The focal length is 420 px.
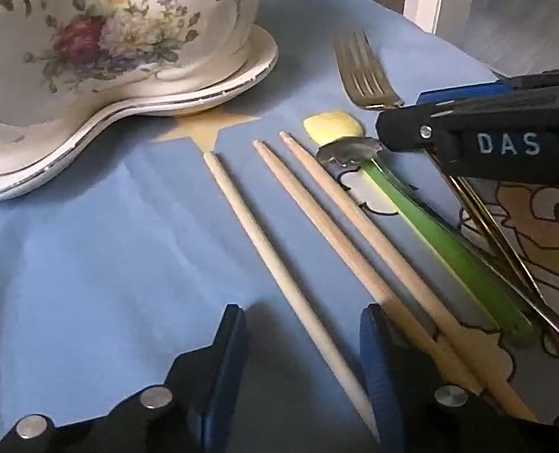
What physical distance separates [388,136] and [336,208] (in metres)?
0.043

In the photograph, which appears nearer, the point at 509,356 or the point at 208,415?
the point at 208,415

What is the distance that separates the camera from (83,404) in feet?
0.363

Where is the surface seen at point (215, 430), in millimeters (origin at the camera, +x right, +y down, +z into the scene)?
(-13, 39, 73)

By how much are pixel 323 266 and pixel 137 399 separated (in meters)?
0.083

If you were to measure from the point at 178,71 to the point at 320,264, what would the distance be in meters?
0.100

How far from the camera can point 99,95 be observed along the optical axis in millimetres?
166

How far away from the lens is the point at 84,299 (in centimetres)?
13.5

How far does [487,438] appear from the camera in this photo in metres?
0.061

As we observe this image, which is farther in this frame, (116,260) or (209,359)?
(116,260)

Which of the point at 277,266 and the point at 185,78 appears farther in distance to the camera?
the point at 185,78

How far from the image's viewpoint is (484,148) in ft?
0.312

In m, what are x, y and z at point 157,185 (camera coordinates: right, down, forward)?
(-0.051, -0.017, 0.170)

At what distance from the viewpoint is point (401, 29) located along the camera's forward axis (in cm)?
26.6

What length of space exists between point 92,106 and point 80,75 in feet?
0.071

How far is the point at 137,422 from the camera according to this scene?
7.0 cm

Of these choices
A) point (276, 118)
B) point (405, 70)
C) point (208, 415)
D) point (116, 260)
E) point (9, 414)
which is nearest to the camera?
point (208, 415)

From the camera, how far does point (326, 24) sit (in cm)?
26.6

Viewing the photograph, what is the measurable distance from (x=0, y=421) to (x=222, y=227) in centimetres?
10.8

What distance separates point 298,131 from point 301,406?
0.413 feet

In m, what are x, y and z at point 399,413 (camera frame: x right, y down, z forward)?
(0.023, 0.037, 0.074)

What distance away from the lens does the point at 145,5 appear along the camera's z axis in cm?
13.5

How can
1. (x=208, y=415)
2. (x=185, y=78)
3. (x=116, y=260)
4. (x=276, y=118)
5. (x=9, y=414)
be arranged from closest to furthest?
(x=208, y=415)
(x=9, y=414)
(x=116, y=260)
(x=185, y=78)
(x=276, y=118)
